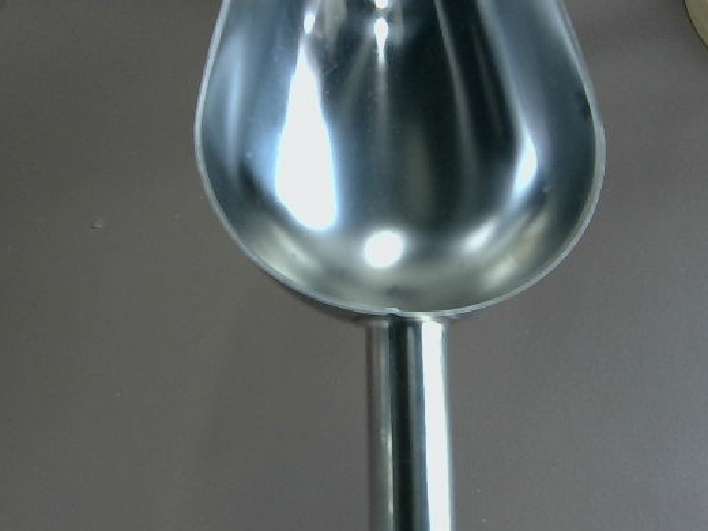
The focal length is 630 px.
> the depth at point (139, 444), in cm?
Depth: 33.5cm.
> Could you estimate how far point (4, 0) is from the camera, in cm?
The depth is 40.5cm.
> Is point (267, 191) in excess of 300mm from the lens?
Nope.
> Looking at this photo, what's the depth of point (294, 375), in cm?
The camera is 33.7cm from point (294, 375).
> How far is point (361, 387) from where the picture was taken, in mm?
Somewhere near 333mm.
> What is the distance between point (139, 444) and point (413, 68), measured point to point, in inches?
That's roughly 10.4in.
